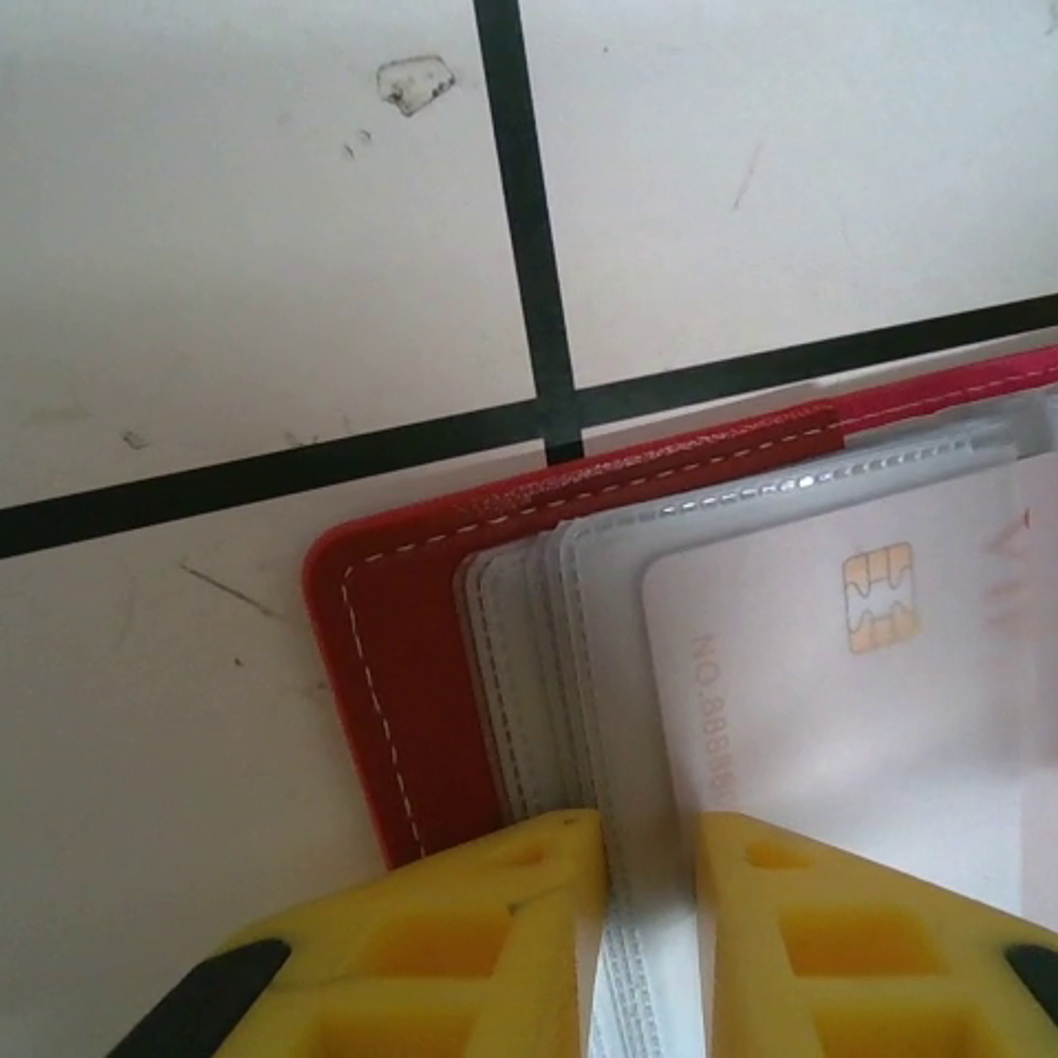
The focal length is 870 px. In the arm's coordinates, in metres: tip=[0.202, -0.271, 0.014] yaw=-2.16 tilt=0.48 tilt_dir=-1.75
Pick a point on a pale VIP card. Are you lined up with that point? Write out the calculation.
Pale VIP card: at (867, 671)
Where the gripper would land: (643, 851)
Error right in the image ≈ 0.026 m
Error up in the image ≈ 0.017 m
Image right, in the arm's axes = (cos(yaw), sin(yaw)) = (cos(-2.16), sin(-2.16)) = (-0.556, -0.831)
Image up, in the arm's axes = (-sin(yaw), cos(yaw)) = (0.831, -0.556)
Move = error right * image right + error up * image up = 0.026 * (-0.556, -0.831) + 0.017 * (0.831, -0.556) = (0.000, -0.031) m
Goal = tip + move = (0.202, -0.271) + (0.000, -0.031) = (0.202, -0.302) m
Length of the move = sqrt(0.000^2 + (-0.031)^2) = 0.031 m
Lined up (within 0.02 m)? 0.031 >= 0.02, so no
